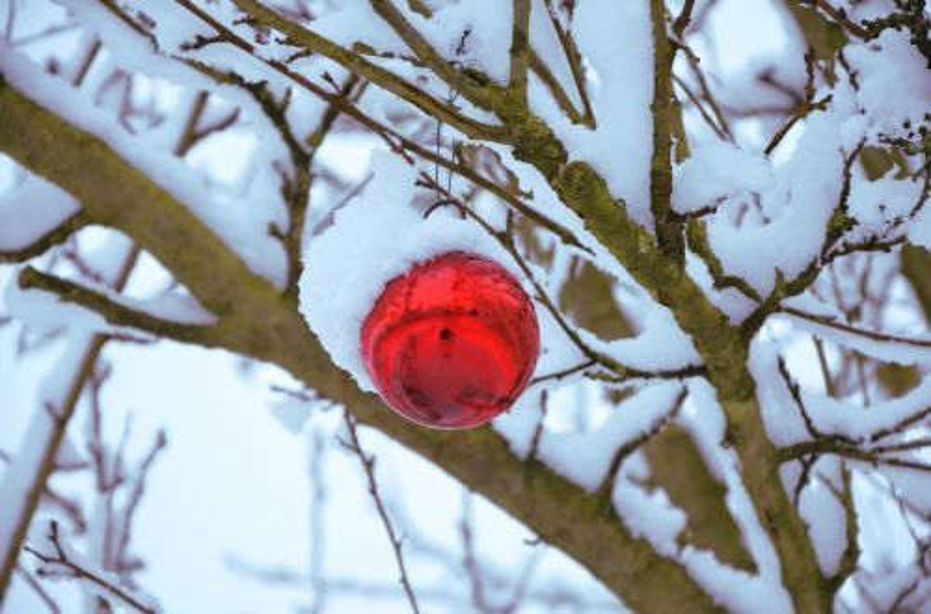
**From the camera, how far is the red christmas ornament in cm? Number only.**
49

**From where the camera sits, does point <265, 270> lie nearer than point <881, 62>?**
Nope.

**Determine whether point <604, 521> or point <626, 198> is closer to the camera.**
point <626, 198>

